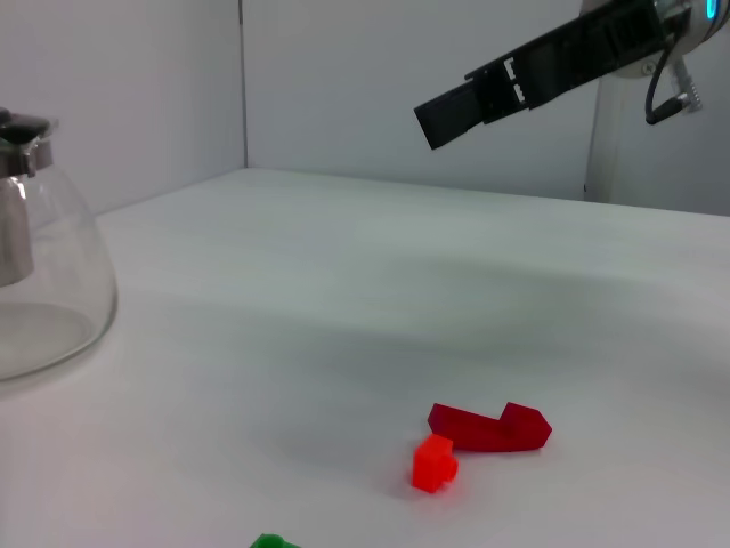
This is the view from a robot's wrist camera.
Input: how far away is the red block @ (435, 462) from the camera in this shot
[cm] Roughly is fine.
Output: 26
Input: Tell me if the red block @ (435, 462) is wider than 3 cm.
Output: No
